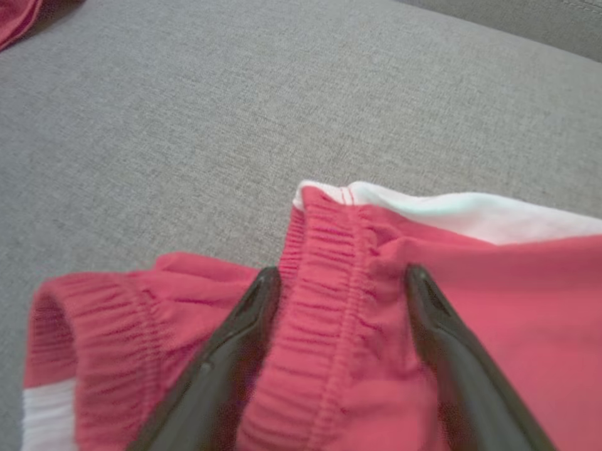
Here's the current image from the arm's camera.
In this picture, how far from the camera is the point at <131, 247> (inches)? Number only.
5.3
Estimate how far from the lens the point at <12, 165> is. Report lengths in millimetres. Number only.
166
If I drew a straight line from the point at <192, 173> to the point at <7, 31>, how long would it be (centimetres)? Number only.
17.6
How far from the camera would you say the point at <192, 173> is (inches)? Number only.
5.8
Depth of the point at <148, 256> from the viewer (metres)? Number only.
0.132
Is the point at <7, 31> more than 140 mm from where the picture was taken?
yes
